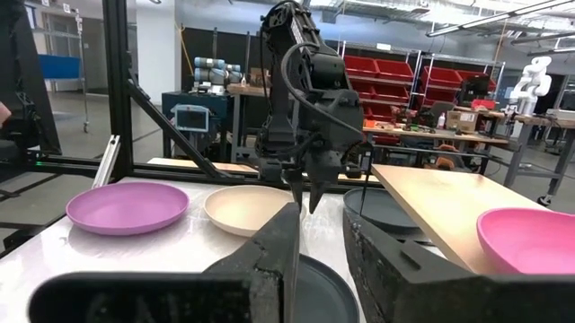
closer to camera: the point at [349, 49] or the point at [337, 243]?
The point at [337, 243]
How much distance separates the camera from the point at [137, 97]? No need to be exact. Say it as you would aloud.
Sixty-four centimetres
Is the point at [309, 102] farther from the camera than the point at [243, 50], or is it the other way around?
The point at [243, 50]
